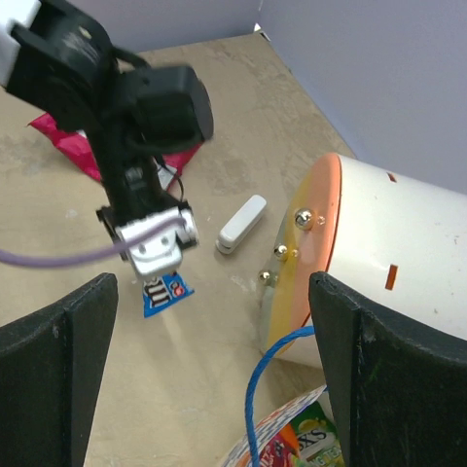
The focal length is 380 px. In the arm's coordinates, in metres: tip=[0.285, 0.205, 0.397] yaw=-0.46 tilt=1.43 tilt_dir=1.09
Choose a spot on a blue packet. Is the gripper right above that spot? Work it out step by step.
Blue packet: pixel (168, 289)
Spot straight below the gripper: (173, 404)
Error right in the image ≈ -0.017 m
Error up in the image ≈ 0.112 m
Image right, in the arm's axes = (cos(yaw), sin(yaw)) = (cos(-0.46), sin(-0.46)) = (0.896, -0.444)
Image up, in the arm's axes = (-sin(yaw), cos(yaw)) = (0.444, 0.896)
Move = error right · image right + error up · image up = -0.017 · (0.896, -0.444) + 0.112 · (0.444, 0.896) = (0.034, 0.108) m
Target = tip + move = (0.285, 0.205) + (0.034, 0.108) = (0.319, 0.313) m
Distance to move = √(0.034² + 0.108²) = 0.113 m
Lined up (within 0.02 m)? 0.113 ≥ 0.02, so no
